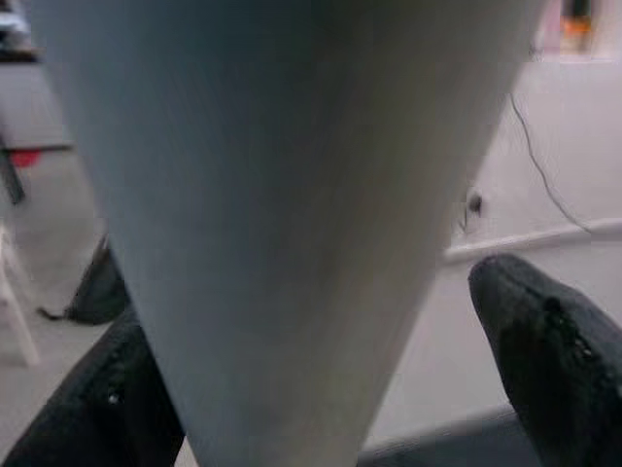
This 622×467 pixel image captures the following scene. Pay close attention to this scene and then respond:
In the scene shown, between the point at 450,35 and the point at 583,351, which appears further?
the point at 583,351

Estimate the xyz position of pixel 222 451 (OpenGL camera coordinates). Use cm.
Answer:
(-1.6, -4.0, -7.1)

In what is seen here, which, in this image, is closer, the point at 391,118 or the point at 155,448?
the point at 391,118

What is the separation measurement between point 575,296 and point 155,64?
76mm

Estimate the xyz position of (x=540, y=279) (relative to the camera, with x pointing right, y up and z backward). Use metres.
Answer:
(0.046, -0.010, -0.078)

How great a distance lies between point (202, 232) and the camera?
0.121 ft

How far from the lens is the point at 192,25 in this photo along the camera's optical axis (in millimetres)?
29

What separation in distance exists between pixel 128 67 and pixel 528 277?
0.079 metres

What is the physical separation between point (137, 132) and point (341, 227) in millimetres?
19

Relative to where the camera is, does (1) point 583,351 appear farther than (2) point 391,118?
Yes

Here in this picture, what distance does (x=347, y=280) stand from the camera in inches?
1.59

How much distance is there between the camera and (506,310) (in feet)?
0.259

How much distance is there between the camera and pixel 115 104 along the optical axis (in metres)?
0.033

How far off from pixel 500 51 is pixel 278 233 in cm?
2.5

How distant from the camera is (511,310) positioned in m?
0.077

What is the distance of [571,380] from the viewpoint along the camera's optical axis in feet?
0.203

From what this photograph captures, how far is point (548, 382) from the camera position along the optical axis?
6.7 cm

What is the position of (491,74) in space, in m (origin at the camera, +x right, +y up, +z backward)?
(0.016, 0.014, -0.035)

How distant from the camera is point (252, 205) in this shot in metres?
0.034

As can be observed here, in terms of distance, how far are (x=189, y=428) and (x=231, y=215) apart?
0.054 m

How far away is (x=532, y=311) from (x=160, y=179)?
6.8 centimetres
